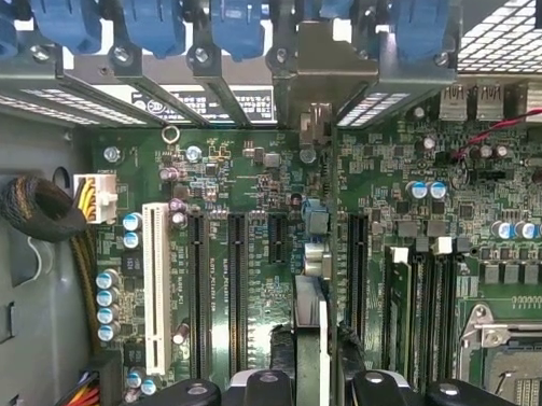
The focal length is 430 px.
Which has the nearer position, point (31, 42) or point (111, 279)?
point (31, 42)

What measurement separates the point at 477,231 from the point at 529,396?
0.314 ft

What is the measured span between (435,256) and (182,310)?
13.4 centimetres

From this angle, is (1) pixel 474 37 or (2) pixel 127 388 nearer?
(1) pixel 474 37

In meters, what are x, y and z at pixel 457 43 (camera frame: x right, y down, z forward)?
(0.048, -0.041, 0.108)

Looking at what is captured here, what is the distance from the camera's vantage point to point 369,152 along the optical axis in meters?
0.216

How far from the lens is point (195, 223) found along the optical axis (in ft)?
0.715

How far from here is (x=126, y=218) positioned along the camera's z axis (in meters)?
0.216

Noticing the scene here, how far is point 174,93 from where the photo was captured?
14.5 centimetres

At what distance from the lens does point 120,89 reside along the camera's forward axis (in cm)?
13.8

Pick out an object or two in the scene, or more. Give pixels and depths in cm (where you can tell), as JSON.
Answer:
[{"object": "CPU socket", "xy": [529, 363], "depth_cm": 21.8}, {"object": "green motherboard", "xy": [453, 196], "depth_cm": 21.6}, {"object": "gpu", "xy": [310, 319]}, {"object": "blue clips", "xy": [238, 19], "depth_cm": 9.5}]

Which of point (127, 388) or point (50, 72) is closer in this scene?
point (50, 72)

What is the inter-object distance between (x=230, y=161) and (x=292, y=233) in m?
0.049

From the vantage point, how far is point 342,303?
0.718ft

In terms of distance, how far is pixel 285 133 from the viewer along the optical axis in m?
0.217

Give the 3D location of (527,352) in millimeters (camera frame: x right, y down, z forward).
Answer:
(138, 80, 218)

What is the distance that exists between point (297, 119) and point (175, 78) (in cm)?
8.0

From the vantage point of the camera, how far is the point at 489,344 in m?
0.217
